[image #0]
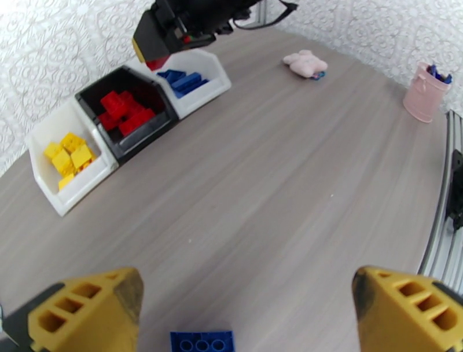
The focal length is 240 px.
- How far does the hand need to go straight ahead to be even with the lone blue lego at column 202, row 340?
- Around 3.1 cm to go.
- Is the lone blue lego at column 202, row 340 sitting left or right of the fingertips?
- It's left for the lone blue lego at column 202, row 340.
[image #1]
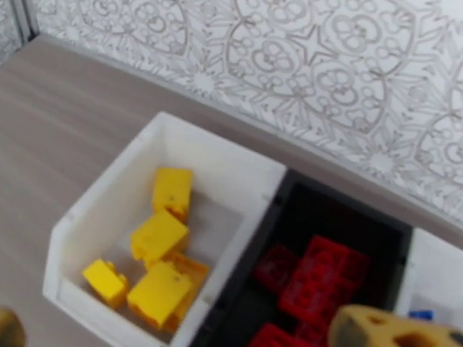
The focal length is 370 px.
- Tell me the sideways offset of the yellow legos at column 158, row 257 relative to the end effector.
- Close to 2.0 cm left.
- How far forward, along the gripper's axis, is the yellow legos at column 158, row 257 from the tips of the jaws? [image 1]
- The yellow legos at column 158, row 257: 15.6 cm.
